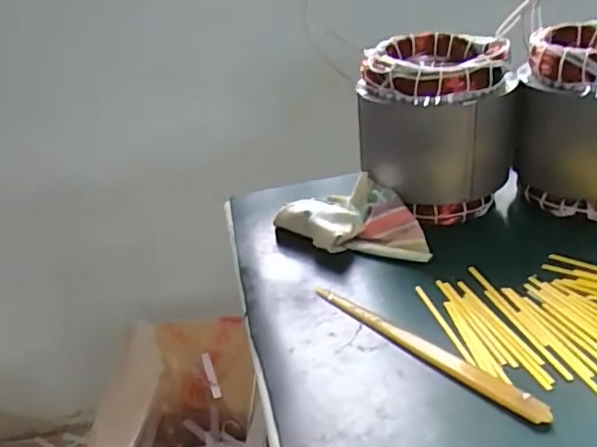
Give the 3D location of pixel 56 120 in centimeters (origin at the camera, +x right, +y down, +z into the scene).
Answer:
(-64.2, -27.3, 150.9)

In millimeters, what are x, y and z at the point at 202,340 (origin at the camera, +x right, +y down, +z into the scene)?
(-179, 219, 1063)

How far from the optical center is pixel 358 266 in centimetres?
53.5

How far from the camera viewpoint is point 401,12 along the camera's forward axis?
115.2 cm

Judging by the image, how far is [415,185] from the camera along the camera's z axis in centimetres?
55.5

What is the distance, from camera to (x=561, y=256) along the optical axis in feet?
1.670

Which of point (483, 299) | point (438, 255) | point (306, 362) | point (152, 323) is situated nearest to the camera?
point (306, 362)

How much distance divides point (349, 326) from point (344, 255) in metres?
0.104

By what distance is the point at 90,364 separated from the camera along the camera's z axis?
1140 mm

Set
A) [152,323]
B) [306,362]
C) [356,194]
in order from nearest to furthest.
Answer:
[306,362], [356,194], [152,323]

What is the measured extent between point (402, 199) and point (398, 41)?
0.603 ft

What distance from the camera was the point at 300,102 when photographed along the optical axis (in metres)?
1.395

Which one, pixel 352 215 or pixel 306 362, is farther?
pixel 352 215

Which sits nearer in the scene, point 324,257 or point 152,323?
point 324,257

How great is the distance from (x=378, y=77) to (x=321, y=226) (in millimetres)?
155

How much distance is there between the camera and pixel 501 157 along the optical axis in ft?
1.839

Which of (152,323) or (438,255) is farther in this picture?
(152,323)

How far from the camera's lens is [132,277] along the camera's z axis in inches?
43.54

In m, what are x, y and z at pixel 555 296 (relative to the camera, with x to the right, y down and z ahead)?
(0.211, 0.060, 0.469)

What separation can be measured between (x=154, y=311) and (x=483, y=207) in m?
0.726

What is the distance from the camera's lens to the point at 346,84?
52.60 inches

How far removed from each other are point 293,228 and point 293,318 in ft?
0.399

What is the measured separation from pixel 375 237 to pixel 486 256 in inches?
4.13
